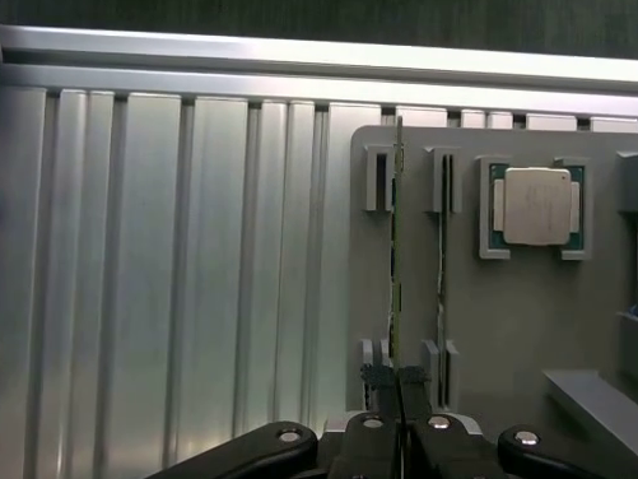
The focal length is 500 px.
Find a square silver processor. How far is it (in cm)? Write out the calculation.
Pixel: (536, 191)
Edges: (538, 168), (538, 245)
Size in pixels = 245 - 168 = 77 px
Actual size ≈ 4.3 cm
Depth = focal length · actual size / size in pixels = 500 · 4.3 / 77 = 27.9 cm
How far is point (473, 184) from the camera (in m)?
0.29
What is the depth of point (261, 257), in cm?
29.5
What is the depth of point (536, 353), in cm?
29.2
